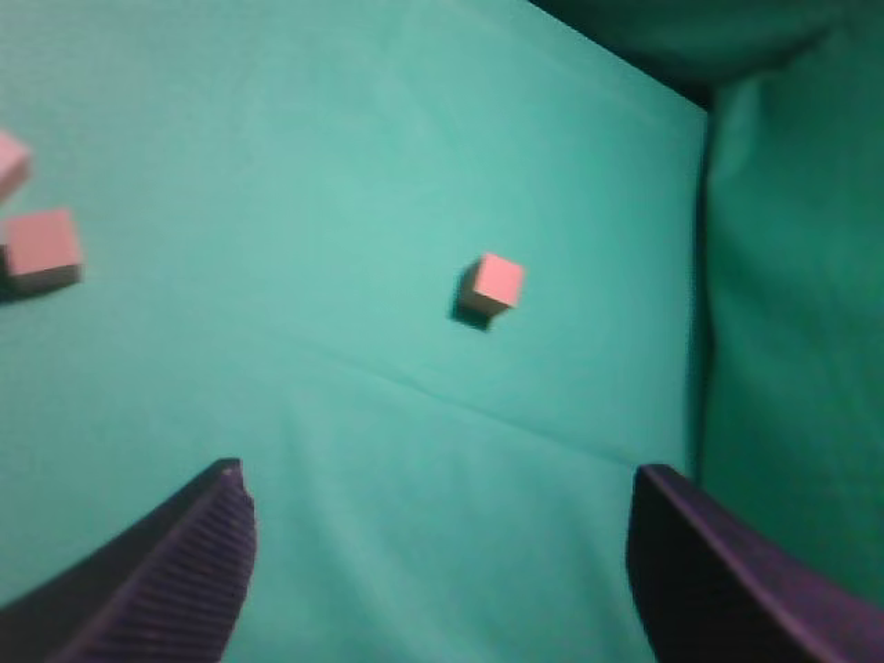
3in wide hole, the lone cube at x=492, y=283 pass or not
yes
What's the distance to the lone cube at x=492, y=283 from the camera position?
approximately 44.7cm
